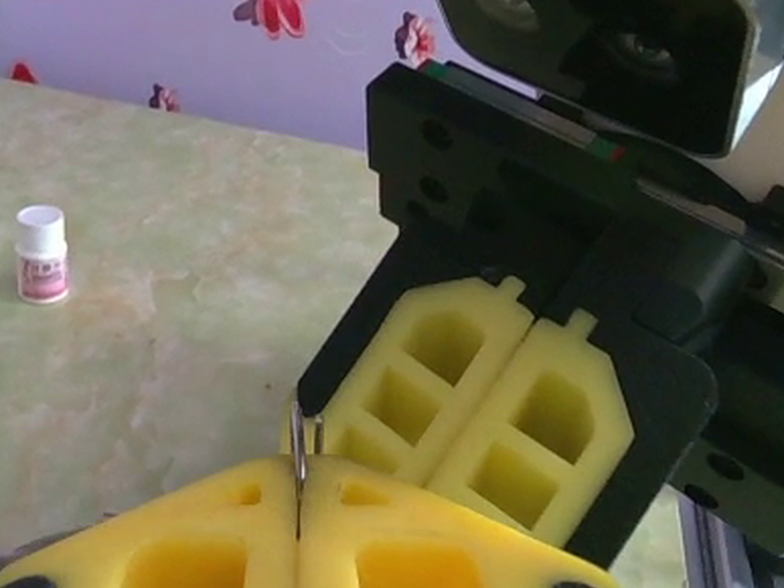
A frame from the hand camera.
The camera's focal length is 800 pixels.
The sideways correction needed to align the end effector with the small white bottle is 14.6 centimetres left.
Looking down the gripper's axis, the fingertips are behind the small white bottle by 30.0 centimetres.
